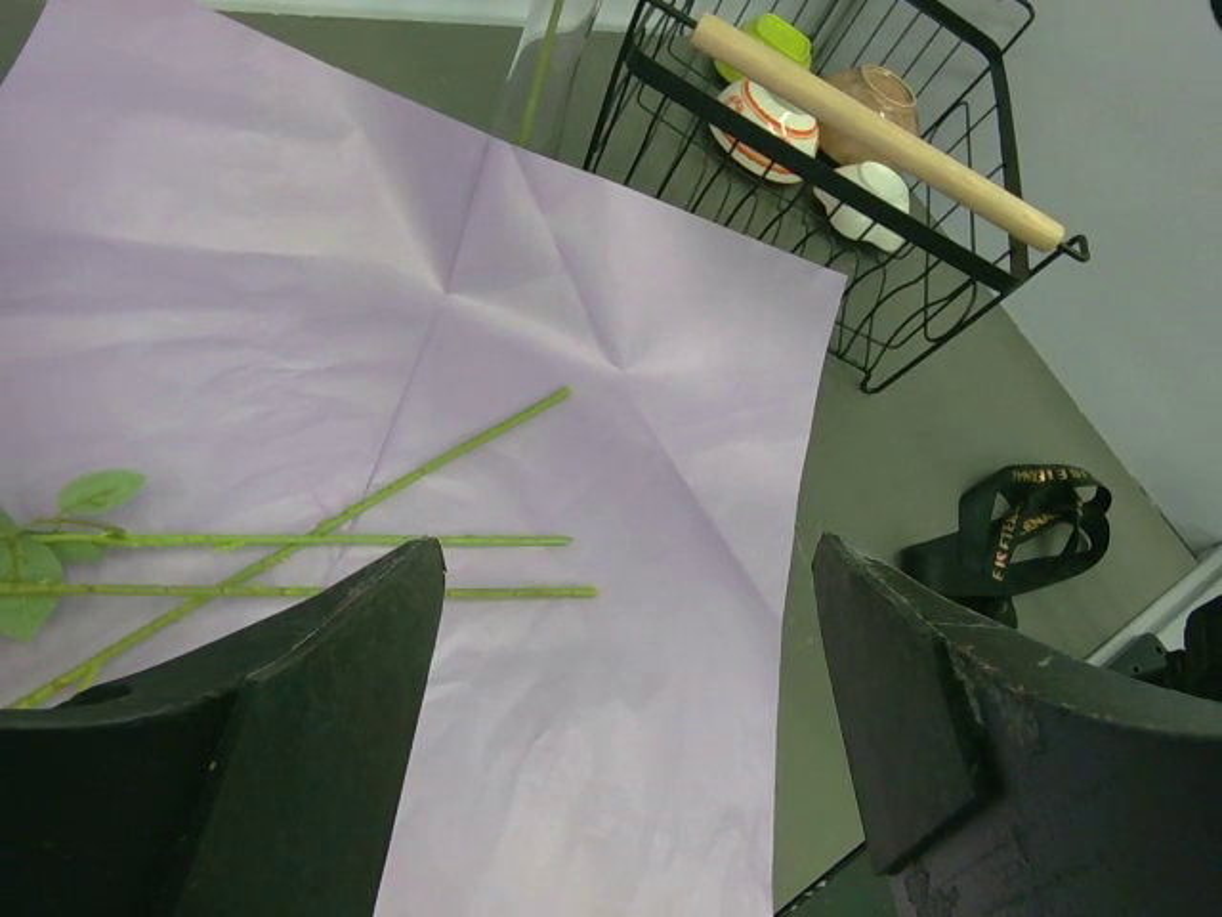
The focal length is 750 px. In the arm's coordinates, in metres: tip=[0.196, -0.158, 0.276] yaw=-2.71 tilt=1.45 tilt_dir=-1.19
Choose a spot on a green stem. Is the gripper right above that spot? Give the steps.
Green stem: pixel (176, 616)
Where the gripper would land: (426, 775)
Error right in the image: about -0.125 m
Error up in the image: about 0.060 m
Image right, in the arm's axes = (cos(yaw), sin(yaw)) = (cos(-2.71), sin(-2.71)) = (-0.908, -0.418)
Image up, in the arm's axes = (-sin(yaw), cos(yaw)) = (0.418, -0.908)
Move = error right * image right + error up * image up = -0.125 * (-0.908, -0.418) + 0.060 * (0.418, -0.908) = (0.139, -0.002) m
New position = tip + move = (0.196, -0.158) + (0.139, -0.002) = (0.335, -0.160) m
Length of the move = sqrt(0.139^2 + (-0.002)^2) = 0.139 m
Lined up (within 0.02 m)? 0.139 >= 0.02, so no
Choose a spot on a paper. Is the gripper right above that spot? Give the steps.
Paper: pixel (287, 281)
Where the gripper would land: (426, 775)
Error right in the image: about -0.126 m
Error up in the image: about 0.274 m
Image right, in the arm's axes = (cos(yaw), sin(yaw)) = (cos(-2.71), sin(-2.71)) = (-0.908, -0.418)
Image up, in the arm's axes = (-sin(yaw), cos(yaw)) = (0.418, -0.908)
Move = error right * image right + error up * image up = -0.126 * (-0.908, -0.418) + 0.274 * (0.418, -0.908) = (0.229, -0.196) m
New position = tip + move = (0.196, -0.158) + (0.229, -0.196) = (0.425, -0.354) m
Length of the move = sqrt(0.229^2 + (-0.196)^2) = 0.301 m
Lined up (within 0.02 m)? 0.301 >= 0.02, so no
